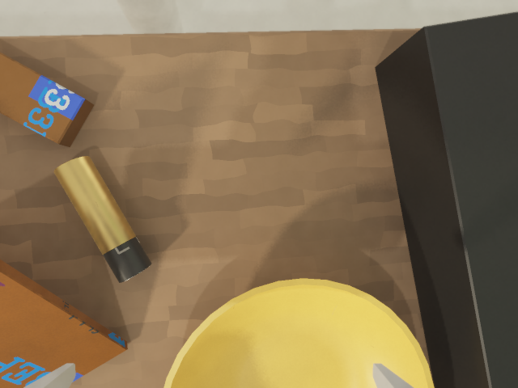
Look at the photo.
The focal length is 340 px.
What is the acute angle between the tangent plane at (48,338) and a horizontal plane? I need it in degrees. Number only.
39
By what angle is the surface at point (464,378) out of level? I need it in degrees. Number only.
90
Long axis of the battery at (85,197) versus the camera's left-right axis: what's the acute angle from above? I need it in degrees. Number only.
61
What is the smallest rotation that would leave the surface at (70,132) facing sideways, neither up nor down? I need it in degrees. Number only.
1
